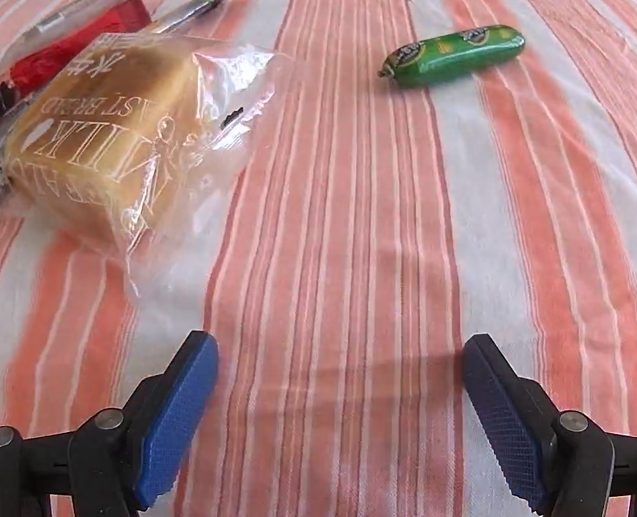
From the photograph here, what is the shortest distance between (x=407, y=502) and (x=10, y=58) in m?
0.315

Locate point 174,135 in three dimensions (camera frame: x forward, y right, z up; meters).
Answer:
(0.126, -0.049, 0.041)

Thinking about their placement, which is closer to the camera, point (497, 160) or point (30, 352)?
point (30, 352)

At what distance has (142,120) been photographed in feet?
0.383

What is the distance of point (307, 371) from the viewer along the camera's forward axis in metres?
0.120

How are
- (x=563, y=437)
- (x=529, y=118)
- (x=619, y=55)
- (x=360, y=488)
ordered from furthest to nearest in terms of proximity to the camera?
(x=619, y=55) > (x=529, y=118) > (x=360, y=488) > (x=563, y=437)

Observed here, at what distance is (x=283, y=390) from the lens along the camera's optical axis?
118 millimetres

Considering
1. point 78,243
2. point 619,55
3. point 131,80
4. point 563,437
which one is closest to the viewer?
point 563,437

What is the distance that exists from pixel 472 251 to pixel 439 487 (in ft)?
0.266

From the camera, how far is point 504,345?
0.392ft

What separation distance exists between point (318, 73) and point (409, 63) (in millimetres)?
50

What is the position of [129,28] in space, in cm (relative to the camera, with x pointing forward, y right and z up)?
(21.8, -12.9, 15.1)

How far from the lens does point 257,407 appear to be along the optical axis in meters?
0.115

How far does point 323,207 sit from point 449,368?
0.241 feet

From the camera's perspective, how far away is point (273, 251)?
14.2cm

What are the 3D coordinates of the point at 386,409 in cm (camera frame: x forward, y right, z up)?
(11.3, 2.0, -4.5)

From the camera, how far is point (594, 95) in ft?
0.593

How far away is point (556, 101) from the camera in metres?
0.178

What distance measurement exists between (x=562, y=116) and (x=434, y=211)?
0.102 meters

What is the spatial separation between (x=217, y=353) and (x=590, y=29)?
334mm

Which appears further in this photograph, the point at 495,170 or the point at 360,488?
the point at 495,170

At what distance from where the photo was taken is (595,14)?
240 mm

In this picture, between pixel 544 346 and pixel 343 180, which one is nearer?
pixel 544 346
